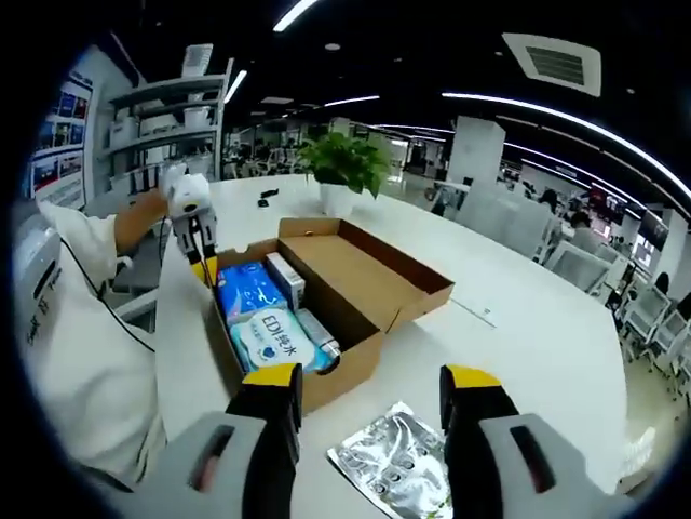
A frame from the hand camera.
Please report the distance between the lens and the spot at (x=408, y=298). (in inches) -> about 13.2 inches
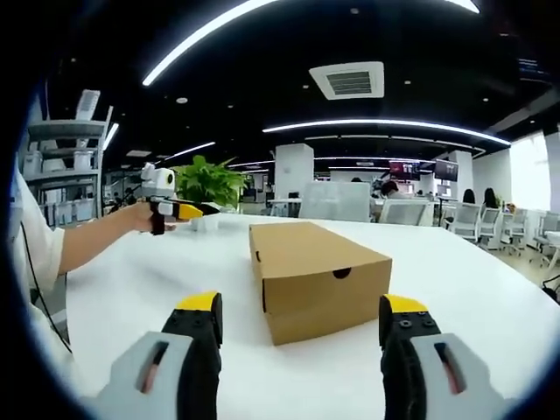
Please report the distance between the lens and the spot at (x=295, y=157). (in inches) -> about 185.7 inches
